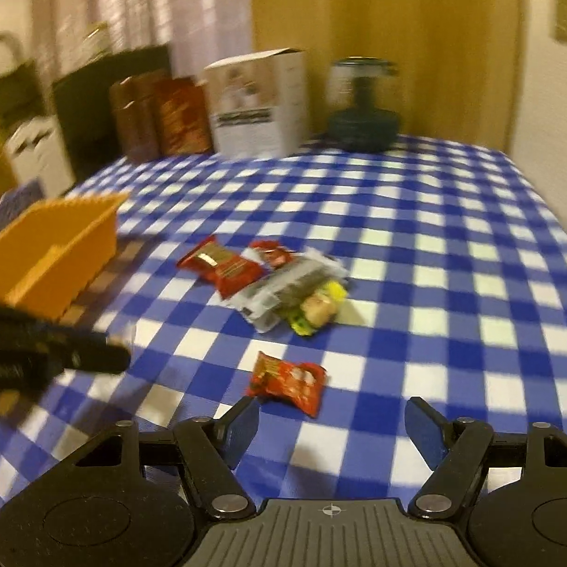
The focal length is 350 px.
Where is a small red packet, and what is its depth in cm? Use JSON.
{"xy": [297, 383], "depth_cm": 19.9}
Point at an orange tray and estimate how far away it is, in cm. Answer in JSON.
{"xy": [77, 244], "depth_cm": 26.9}
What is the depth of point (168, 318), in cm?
26.6
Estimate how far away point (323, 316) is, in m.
0.245
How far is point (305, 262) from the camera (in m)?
0.275
